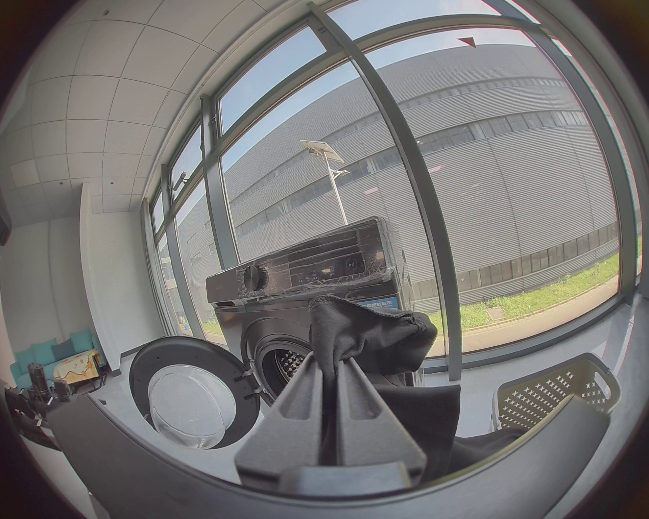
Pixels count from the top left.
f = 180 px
(1) the surface at (209, 391) or the surface at (288, 195) nearer to camera
Solution: surface at (209, 391)
(2) The surface at (248, 115) nearer to the lens than the surface at (247, 334)?
Solution: no
(3) distance camera the surface at (186, 331)
Give it in m. Just the number.
Solution: 2.514
